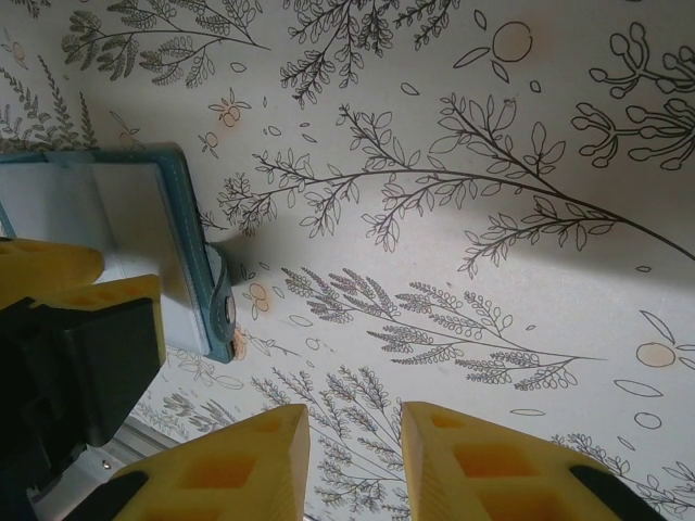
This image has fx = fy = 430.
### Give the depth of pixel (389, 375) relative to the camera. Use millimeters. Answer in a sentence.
From the lens, pixel (389, 375) is about 164 mm away.

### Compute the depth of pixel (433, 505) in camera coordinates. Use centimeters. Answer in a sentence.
The camera is separated from pixel (433, 505) by 6.3 cm.

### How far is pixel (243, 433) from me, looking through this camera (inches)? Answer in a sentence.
Pixel (243, 433) has a depth from the camera of 3.0 in.

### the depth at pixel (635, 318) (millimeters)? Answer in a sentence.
Looking through the camera, pixel (635, 318) is about 112 mm away.

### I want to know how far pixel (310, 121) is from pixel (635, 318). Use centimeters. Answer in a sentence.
The real-world distance between pixel (310, 121) and pixel (635, 318) is approximately 11.0 cm.

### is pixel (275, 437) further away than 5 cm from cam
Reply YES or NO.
YES

